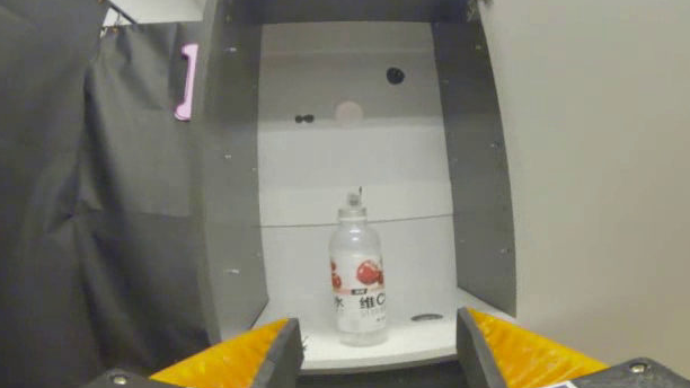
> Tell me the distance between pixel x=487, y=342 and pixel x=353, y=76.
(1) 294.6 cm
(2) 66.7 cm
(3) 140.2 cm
(2) 66.7 cm
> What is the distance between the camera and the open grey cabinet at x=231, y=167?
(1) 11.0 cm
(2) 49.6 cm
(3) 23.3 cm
(2) 49.6 cm
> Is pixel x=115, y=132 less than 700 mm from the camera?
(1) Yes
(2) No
(2) No
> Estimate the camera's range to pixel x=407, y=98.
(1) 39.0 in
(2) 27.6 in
(2) 27.6 in
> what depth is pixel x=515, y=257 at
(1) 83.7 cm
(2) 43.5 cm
(2) 43.5 cm
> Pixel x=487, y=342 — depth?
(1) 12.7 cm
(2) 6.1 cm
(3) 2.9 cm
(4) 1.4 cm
(1) 12.7 cm
